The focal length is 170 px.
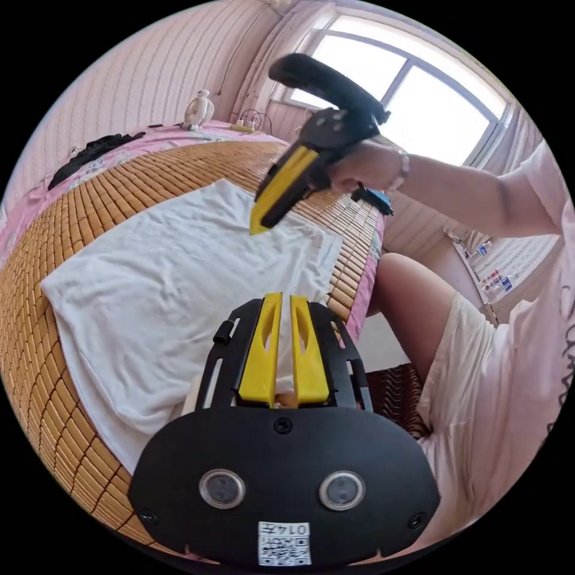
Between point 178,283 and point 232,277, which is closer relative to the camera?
point 178,283

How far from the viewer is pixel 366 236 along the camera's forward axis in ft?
1.692

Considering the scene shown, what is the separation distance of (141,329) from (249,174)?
1.860 feet

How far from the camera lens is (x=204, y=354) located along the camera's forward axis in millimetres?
177

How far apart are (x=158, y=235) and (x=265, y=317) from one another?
28.7 centimetres

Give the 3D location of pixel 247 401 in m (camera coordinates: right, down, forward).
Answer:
(-0.018, 0.044, 0.060)

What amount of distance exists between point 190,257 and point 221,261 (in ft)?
0.173

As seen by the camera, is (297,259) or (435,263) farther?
(435,263)

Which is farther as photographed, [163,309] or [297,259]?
[297,259]

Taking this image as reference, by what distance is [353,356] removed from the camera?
2.99 inches

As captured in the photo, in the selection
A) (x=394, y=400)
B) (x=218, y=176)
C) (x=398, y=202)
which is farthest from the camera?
(x=398, y=202)

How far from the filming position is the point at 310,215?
17.69 inches

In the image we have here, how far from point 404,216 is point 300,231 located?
6.450 feet

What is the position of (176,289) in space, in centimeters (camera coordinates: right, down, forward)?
(-15.8, -0.6, 20.4)

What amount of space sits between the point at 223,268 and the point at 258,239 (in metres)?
0.099

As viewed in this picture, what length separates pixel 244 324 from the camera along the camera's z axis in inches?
3.57

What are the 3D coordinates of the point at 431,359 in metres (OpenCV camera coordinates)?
(0.317, 0.147, 0.281)

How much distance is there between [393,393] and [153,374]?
18.78 inches

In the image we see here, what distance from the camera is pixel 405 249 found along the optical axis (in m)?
1.834

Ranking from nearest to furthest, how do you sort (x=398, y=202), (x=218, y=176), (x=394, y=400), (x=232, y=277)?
(x=232, y=277)
(x=394, y=400)
(x=218, y=176)
(x=398, y=202)

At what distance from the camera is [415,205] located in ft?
4.745

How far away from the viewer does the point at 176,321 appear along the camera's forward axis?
0.600 feet

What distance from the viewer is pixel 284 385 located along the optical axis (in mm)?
188
